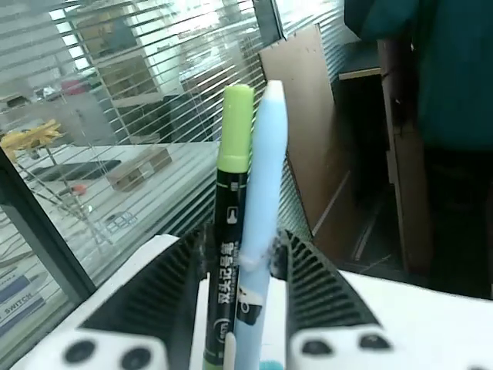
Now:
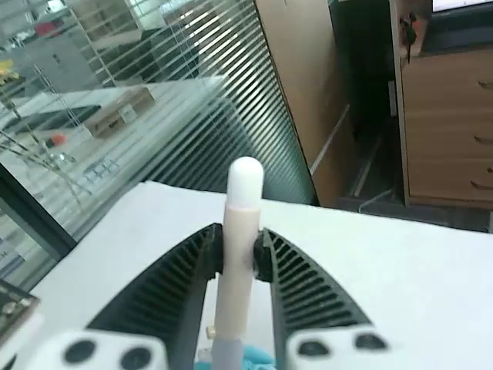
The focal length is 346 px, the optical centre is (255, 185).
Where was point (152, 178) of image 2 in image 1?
[167, 231]
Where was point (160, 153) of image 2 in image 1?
[175, 208]
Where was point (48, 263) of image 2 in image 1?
[67, 307]
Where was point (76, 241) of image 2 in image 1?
[96, 287]
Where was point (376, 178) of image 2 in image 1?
[376, 243]
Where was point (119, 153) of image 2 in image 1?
[139, 207]
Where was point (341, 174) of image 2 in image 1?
[342, 237]
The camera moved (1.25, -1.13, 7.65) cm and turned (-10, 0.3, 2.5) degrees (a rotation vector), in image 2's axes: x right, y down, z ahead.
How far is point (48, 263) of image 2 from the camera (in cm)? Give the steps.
Same point in image 1: (67, 307)
Lens distortion: small
With the camera's turn undone = (67, 307) rotated by (10, -0.3, -2.5) degrees = (77, 250)
Parallax in x = 77 - 48 = 29 px
Pixels from centre = 77 - 255 = -178 px
Depth = (focal length × move right - pixels from centre × move ahead) / parallax = (346 × 1.25 - (-178) × 7.65) / 29 = (432.5 - (-1361.7)) / 29 = 1794.2 / 29 = 61.9 cm
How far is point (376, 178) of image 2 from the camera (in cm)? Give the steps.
Same point in image 1: (376, 243)
Lens distortion: small
With the camera's turn undone = (376, 243) rotated by (10, -0.3, -2.5) degrees = (374, 177)
Parallax in x = 374 - 376 = -2 px, too small to triangulate
Depth ≈ 174.6 cm
